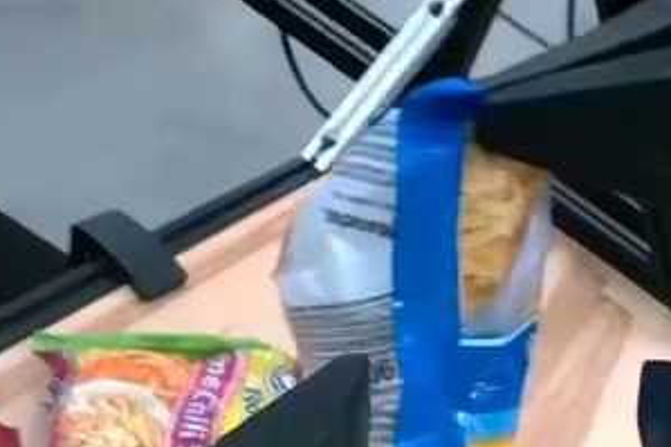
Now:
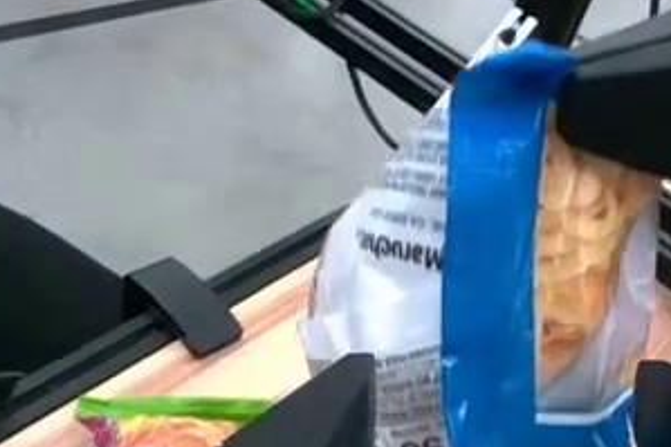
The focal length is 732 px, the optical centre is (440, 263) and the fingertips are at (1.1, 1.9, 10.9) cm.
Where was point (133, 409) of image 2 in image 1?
[88, 343]
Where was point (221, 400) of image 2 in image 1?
[172, 336]
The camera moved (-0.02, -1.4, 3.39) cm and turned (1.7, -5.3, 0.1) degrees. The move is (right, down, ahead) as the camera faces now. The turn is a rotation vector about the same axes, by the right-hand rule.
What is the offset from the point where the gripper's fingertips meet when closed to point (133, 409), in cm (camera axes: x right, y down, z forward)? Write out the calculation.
Match in image 1: (88, 343)
Lens distortion: small
Corrected for the turn = (88, 343) rotated by (-1.7, 5.3, -0.1) degrees = (167, 362)
Shift in y = 362 - 409 = -47 px
Pixels from centre = 362 - 263 = 99 px
Depth = (focal length × move down - pixels from centre × move ahead) / shift = (732 × (-1.4) - 99 × 3.39) / (-47) = (-1024.8 - 335.61) / (-47) = -1360.41 / (-47) = 28.9 cm
Right of the camera = (x - centre x) × depth / focal length = (133 - 440) × 28.9 / 732 = -12.1 cm
Down from the camera = (y - centre y) × depth / focal length = (409 - 263) × 28.9 / 732 = 5.8 cm
Offset = (right, down, depth) - fingertips = (-12.1, 5.8, 28.9) - (1.1, 1.9, 10.9) = (-13.2, 3.9, 18.0) cm
Between the fingers? no
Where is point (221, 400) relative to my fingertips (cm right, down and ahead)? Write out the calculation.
Match in image 1: (172, 336)
Lens distortion: small
Corrected for the turn = (172, 336) rotated by (-1.7, 5.3, -0.1) degrees = (246, 356)
Shift in y = 356 - 400 = -44 px
Pixels from centre = 356 - 263 = 93 px
Depth = (focal length × move down - pixels from centre × move ahead) / shift = (732 × (-1.4) - 93 × 3.39) / (-44) = (-1024.8 - 315.27) / (-44) = -1340.07 / (-44) = 30.5 cm
Right of the camera = (x - centre x) × depth / focal length = (221 - 440) × 30.5 / 732 = -9.1 cm
Down from the camera = (y - centre y) × depth / focal length = (400 - 263) × 30.5 / 732 = 5.7 cm
Offset = (right, down, depth) - fingertips = (-9.1, 5.7, 30.5) - (1.1, 1.9, 10.9) = (-10.2, 3.8, 19.6) cm
Between the fingers? no
